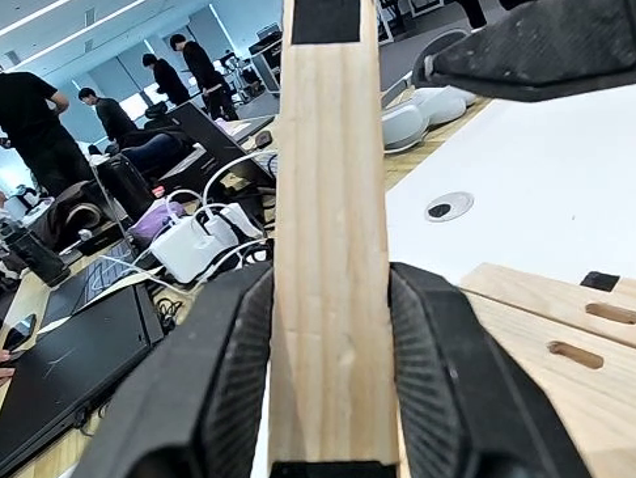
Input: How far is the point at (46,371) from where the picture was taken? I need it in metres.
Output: It's 0.618m away.
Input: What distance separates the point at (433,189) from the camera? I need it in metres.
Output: About 0.521m from the camera.
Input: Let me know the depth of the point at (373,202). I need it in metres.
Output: Looks like 0.100m.
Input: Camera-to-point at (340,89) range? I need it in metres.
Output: 0.112m, roughly.
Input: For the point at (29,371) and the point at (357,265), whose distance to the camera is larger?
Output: The point at (29,371) is further away.
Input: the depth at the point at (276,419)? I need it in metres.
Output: That's 0.084m.
